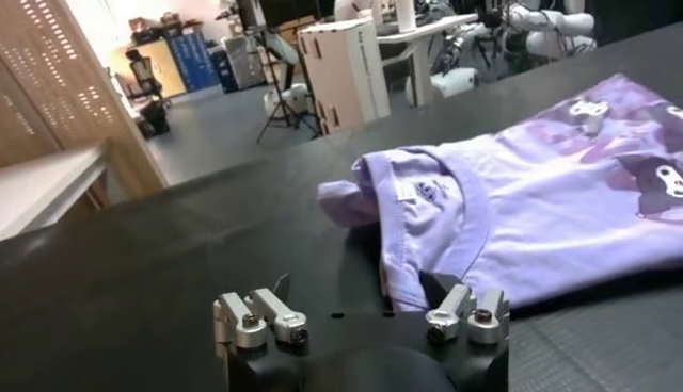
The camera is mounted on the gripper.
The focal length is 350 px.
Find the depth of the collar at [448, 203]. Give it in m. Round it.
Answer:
Around 0.24 meters
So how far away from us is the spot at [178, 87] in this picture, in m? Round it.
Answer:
Around 6.27 meters
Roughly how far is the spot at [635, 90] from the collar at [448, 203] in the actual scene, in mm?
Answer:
Around 189 millimeters
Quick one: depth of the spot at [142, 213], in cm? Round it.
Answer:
Around 44 centimeters
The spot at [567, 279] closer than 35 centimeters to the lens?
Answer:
Yes
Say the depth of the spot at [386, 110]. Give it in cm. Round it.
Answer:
Around 128 centimeters
